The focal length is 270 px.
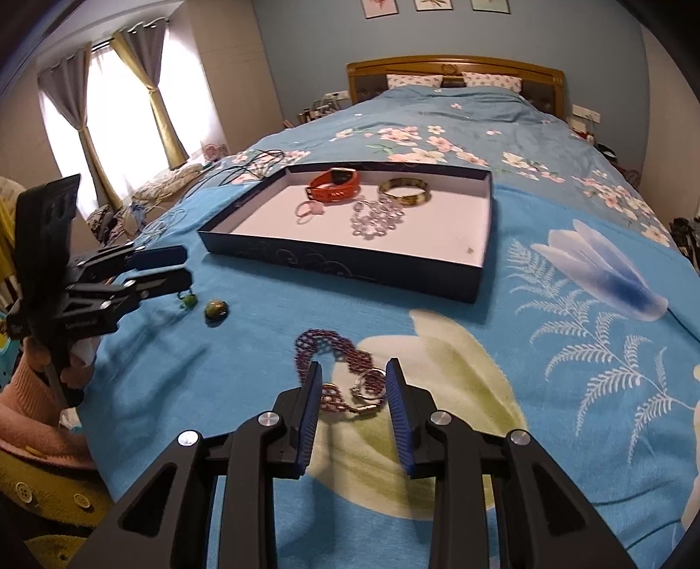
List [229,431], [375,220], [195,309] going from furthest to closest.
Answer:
1. [375,220]
2. [195,309]
3. [229,431]

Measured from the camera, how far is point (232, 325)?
7.87 inches

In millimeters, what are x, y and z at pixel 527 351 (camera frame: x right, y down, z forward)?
(108, 30, 138)

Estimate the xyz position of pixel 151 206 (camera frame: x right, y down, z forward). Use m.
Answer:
(-1.599, -0.770, 1.605)

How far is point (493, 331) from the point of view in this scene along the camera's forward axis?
154 millimetres

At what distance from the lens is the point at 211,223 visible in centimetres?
28.6

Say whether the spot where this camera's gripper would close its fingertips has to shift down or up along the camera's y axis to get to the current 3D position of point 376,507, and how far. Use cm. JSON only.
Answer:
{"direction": "down", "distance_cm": 5.9}

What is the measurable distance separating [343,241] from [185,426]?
0.671 ft

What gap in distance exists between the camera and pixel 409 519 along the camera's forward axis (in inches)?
3.60

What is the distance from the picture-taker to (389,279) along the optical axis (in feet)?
0.629

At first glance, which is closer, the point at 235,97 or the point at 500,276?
the point at 500,276

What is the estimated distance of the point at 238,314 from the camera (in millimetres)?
207

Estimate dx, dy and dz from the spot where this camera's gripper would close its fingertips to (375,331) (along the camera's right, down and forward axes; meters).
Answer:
(0.014, -0.018, 0.043)

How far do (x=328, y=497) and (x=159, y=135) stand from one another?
287.3 centimetres

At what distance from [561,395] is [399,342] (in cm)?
10.8

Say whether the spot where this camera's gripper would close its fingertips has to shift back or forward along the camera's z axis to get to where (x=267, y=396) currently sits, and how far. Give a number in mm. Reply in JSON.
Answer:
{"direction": "forward", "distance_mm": 23}

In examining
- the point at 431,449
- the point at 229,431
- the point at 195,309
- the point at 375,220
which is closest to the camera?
the point at 431,449

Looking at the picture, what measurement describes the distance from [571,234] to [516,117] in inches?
59.59

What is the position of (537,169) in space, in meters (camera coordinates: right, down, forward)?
(0.517, -0.371, 0.545)

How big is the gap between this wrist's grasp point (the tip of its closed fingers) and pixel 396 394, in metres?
0.034

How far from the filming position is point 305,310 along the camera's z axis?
196 mm

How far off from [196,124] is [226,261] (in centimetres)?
272.1

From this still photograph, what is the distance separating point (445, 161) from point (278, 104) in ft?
9.123

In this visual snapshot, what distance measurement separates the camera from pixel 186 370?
17.4cm

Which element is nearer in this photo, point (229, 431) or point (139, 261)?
point (229, 431)

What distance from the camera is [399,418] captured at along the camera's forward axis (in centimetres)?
8.8

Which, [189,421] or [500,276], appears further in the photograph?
[500,276]
